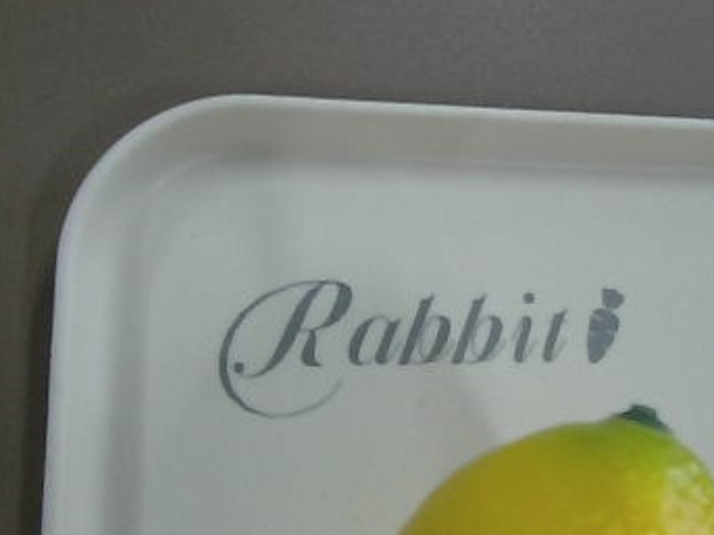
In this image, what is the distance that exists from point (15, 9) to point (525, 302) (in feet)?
0.396

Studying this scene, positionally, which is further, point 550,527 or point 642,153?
point 642,153

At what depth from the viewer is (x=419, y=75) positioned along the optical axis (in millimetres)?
214

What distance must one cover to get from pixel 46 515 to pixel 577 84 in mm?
142

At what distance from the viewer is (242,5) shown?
21.0 cm

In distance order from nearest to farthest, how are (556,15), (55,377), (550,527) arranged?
(550,527) < (55,377) < (556,15)

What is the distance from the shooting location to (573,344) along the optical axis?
207mm

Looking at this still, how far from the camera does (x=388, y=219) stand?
0.674 ft

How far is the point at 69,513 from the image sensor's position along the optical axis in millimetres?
179

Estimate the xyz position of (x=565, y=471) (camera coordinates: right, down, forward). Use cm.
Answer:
(3.1, 3.1, 14.4)

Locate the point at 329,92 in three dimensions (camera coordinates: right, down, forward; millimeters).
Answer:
(-6, -38, 210)

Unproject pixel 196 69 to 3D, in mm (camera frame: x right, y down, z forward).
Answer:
(-33, -41, 205)

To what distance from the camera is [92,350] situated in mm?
186

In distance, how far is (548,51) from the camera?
221mm

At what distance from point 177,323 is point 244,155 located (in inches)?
1.44

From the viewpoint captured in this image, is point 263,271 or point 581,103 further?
point 581,103

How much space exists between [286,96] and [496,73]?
0.048 m

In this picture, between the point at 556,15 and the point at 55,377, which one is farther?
the point at 556,15

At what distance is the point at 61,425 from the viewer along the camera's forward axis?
180mm

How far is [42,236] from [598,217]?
116mm

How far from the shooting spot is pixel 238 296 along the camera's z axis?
0.197 meters

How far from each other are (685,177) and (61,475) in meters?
0.146

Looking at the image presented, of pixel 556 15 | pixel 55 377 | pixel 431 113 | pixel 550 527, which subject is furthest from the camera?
pixel 556 15
